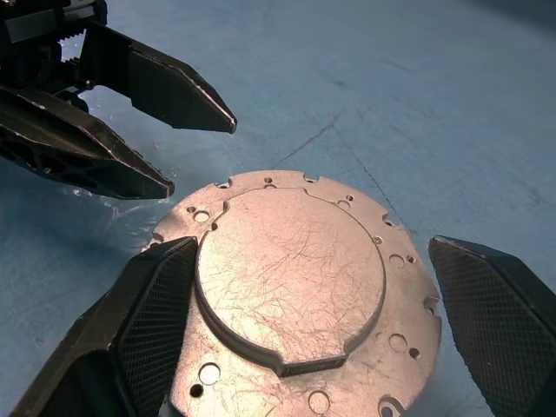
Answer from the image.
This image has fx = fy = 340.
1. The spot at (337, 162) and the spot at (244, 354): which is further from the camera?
That would be the spot at (337, 162).
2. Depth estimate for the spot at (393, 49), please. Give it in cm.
Its depth is about 29.4 centimeters.
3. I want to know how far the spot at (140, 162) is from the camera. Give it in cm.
The spot at (140, 162) sits about 10.4 centimeters away.
